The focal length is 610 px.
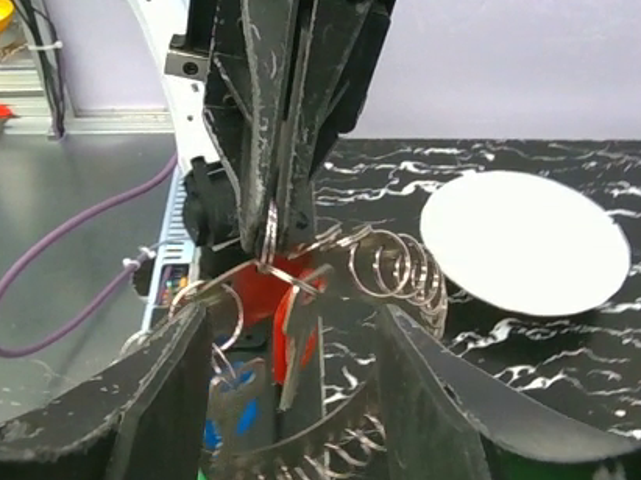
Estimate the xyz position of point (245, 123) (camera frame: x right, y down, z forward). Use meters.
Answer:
(-0.025, -0.038, 0.199)

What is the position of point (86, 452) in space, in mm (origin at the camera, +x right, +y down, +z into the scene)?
(-25, 22, 63)

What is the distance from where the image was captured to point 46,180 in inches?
28.75

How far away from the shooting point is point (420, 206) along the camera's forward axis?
0.720 meters

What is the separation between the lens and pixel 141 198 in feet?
2.347

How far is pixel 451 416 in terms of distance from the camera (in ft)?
0.266

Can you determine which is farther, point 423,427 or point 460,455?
point 423,427

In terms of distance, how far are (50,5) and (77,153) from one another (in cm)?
18.2

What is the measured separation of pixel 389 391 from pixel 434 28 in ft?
2.403

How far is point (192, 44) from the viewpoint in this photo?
0.738 feet

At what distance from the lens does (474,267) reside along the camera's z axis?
0.636 metres

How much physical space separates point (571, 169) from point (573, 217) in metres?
0.136

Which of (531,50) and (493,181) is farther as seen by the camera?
(531,50)

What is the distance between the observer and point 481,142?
81.8 cm

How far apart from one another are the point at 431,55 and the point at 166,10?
407 mm

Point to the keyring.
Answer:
(267, 254)

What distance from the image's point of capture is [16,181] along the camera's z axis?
2.380ft

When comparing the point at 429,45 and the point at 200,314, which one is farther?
the point at 429,45
